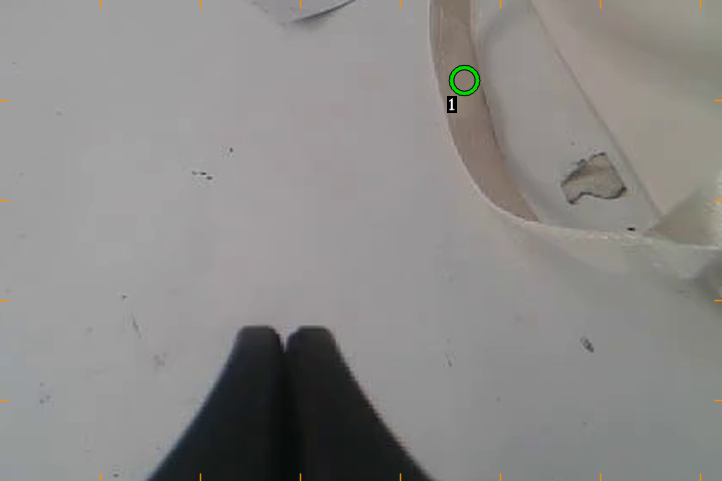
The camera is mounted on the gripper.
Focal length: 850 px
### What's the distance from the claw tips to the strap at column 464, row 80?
24.9 centimetres

